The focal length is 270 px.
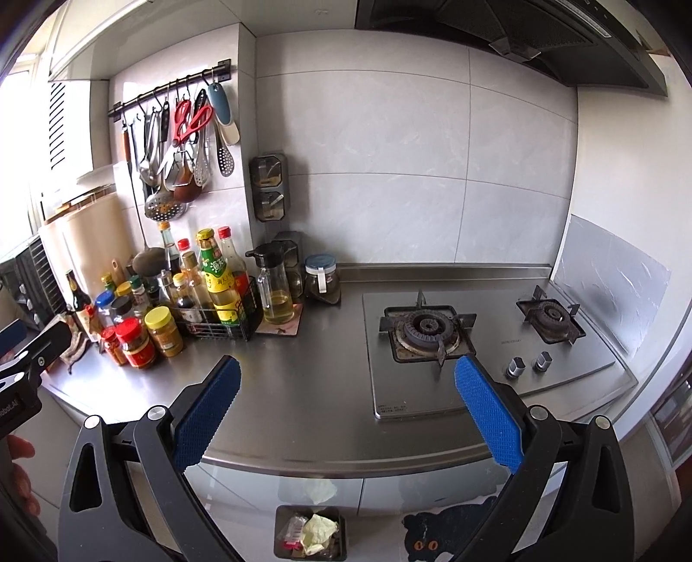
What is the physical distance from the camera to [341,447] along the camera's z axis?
0.376 m

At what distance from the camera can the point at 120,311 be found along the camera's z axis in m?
0.475

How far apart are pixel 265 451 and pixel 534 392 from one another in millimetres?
535

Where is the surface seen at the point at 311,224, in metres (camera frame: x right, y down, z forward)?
(-0.097, -0.173, 0.756)

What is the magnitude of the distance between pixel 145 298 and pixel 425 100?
36.04 inches

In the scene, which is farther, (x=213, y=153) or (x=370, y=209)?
(x=370, y=209)

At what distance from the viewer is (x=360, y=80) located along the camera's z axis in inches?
21.40

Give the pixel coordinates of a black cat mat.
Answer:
(441, 534)

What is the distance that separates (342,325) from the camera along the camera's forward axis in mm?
653

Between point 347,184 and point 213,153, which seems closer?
point 213,153

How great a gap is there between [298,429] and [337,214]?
56.5 centimetres

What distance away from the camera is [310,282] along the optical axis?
0.727m

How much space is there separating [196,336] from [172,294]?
0.123m

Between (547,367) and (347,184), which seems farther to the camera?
(347,184)

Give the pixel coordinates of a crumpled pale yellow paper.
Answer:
[319,530]

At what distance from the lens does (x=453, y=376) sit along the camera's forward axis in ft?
1.591

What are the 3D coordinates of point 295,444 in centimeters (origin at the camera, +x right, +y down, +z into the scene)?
(-8.3, 26.6, 37.8)

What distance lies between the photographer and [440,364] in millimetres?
509

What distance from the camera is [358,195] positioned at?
713 mm

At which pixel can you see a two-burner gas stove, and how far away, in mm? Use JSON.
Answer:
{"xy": [472, 337], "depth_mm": 579}
